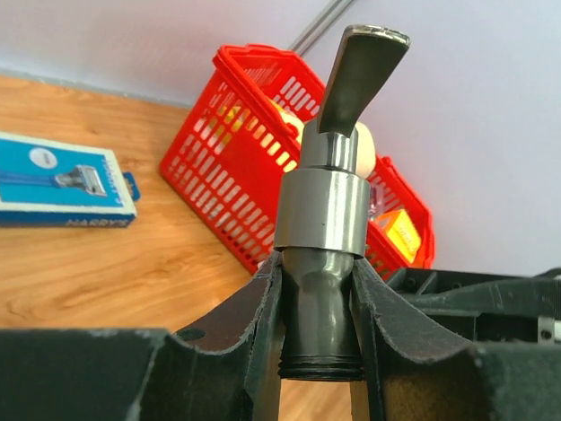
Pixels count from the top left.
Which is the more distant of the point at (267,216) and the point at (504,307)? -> the point at (267,216)
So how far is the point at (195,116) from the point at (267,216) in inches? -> approx. 7.2 inches
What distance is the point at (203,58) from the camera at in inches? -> approx. 31.4 inches
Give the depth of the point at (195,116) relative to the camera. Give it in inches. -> approx. 23.2 inches
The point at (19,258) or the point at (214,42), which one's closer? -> the point at (19,258)
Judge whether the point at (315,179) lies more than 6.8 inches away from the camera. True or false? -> false
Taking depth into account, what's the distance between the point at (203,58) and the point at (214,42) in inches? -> approx. 1.6 inches
